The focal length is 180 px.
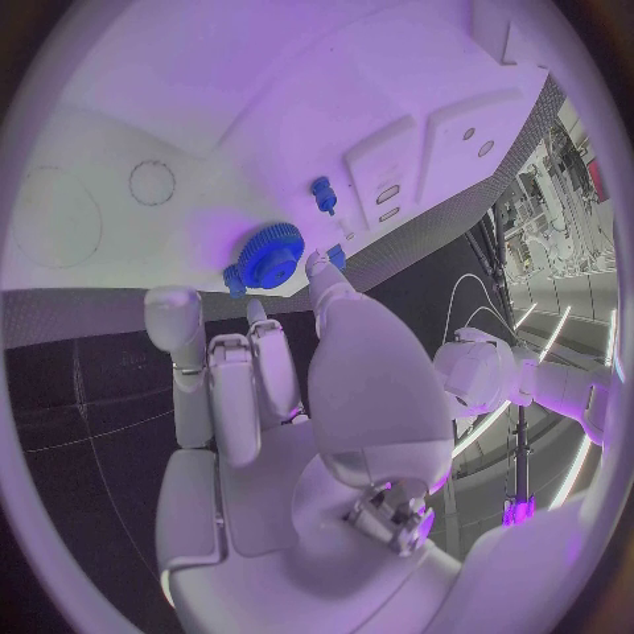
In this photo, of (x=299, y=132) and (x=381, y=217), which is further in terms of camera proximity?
(x=381, y=217)

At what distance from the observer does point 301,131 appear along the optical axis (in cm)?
7.2

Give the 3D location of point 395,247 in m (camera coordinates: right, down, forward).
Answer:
(0.166, -0.108, 0.318)

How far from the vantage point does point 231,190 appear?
0.283ft

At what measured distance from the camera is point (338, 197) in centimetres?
13.2

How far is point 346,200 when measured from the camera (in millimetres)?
138

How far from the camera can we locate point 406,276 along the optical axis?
601 mm

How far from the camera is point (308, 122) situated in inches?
2.68

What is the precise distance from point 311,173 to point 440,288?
682 mm

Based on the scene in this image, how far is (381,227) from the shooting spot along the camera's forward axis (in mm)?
194

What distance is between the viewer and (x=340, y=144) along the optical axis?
86 millimetres

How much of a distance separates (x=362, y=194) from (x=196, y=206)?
12.0 cm

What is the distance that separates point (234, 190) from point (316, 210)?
0.071 meters

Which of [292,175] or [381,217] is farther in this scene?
[381,217]

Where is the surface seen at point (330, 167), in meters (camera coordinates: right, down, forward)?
(0.013, -0.078, 0.101)

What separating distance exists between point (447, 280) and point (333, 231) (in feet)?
2.027

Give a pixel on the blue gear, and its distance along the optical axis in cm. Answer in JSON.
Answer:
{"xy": [274, 255], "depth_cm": 13.6}

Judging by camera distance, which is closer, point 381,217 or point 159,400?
point 381,217
